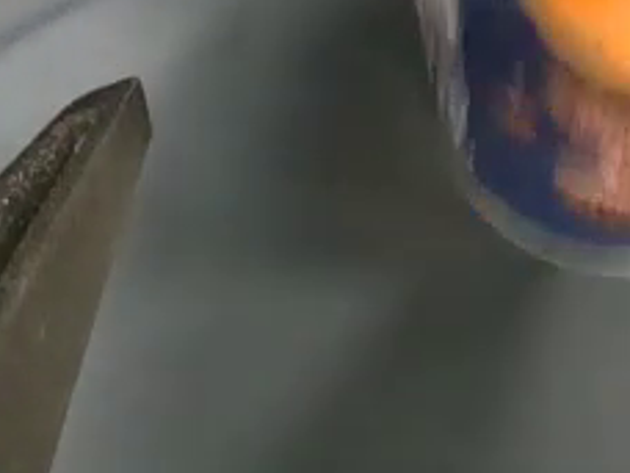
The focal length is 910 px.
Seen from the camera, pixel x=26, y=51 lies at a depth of 8 inches.
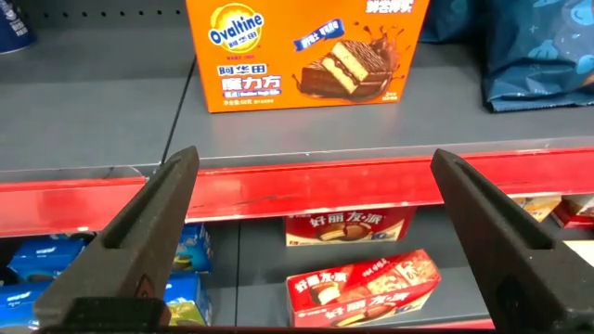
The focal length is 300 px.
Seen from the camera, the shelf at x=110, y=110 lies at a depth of 11 inches.
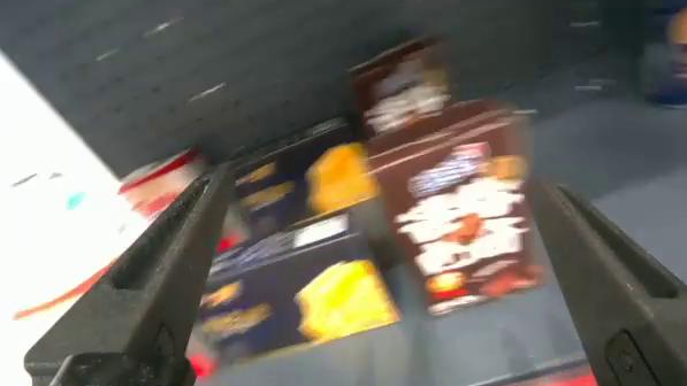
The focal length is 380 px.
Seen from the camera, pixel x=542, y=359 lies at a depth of 10 inches.
